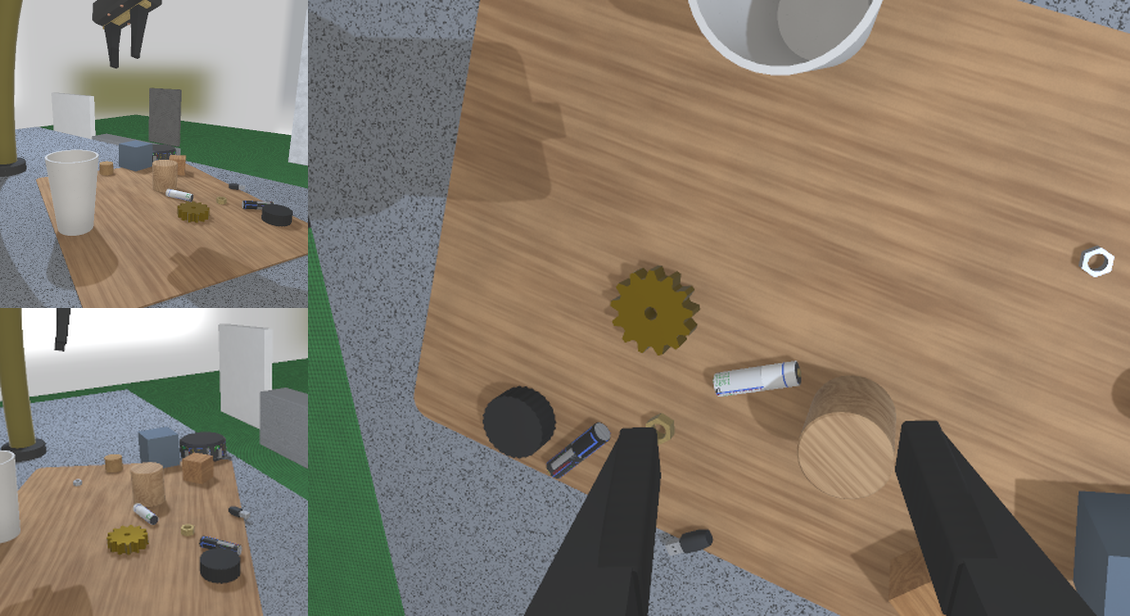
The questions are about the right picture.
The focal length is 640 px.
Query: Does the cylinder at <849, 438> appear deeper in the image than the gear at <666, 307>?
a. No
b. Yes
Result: a
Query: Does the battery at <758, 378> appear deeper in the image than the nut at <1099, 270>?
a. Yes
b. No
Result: a
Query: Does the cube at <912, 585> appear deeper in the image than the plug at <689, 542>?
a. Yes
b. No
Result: b
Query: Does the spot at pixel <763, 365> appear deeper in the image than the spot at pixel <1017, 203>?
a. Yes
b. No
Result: a
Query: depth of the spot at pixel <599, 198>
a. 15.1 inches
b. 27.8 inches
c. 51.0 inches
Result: a
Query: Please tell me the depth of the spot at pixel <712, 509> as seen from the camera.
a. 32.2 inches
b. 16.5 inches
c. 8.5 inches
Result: b
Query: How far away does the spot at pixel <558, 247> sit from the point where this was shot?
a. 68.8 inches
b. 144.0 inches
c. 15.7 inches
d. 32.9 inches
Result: c
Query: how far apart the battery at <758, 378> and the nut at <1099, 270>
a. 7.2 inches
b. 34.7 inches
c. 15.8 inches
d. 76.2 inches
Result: a
